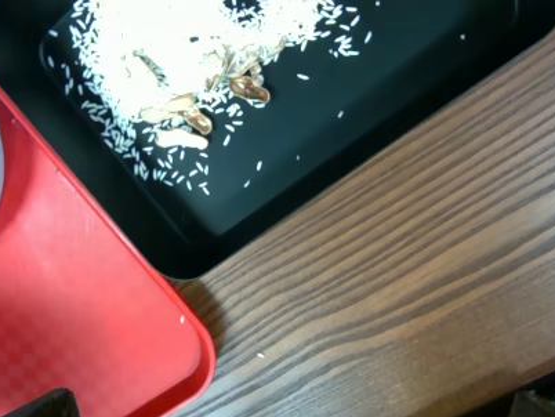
(1) Question for the scene: gripper goes 50 cm ahead in its facing direction — is the red tray located at 50,312 still beyond it?
[1] No
[2] Yes
Solution: 1
(2) Lateral shift needed to align the end effector with the red tray located at 50,312?
[1] left by 18.8 cm
[2] right by 18.8 cm
Solution: 1
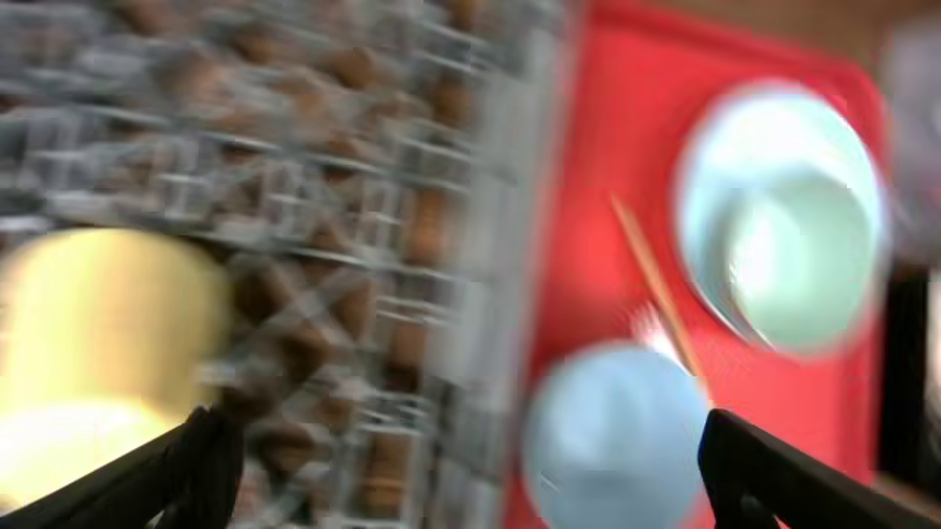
(3) Question for the scene: gripper goes 18 cm ahead in its facing direction — is the red tray located at 662,60 still beyond it?
[1] Yes
[2] No
Solution: 1
(4) Lateral shift needed to align the end effector with the red tray located at 662,60?
[1] left by 13.5 cm
[2] right by 13.5 cm
Solution: 2
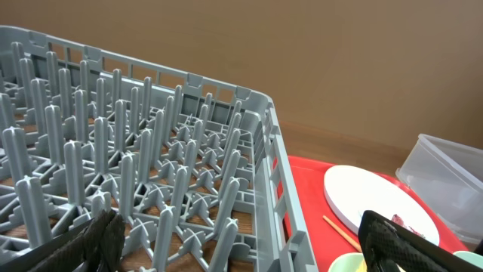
(5) Question for the scene: gripper goes 7 cm ahead in its facing direction — is the red tray located at 330,245 still beyond it?
[1] Yes
[2] No
Solution: 1
(6) Lateral shift needed to align the end effector with the round pale plate located at 359,191?
[1] left by 21.6 cm
[2] right by 21.6 cm
Solution: 2
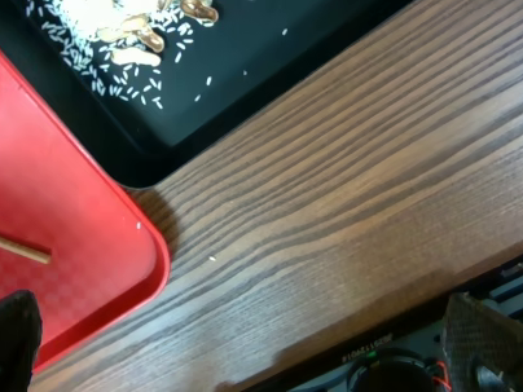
(7) Question for the scene: gripper goes 50 cm ahead in its facing direction — is the red tray located at 16,180 still beyond it?
[1] Yes
[2] No
Solution: 2
(8) Lateral shift needed to align the end effector with the red tray located at 16,180?
[1] left by 17.9 cm
[2] right by 17.9 cm
Solution: 1
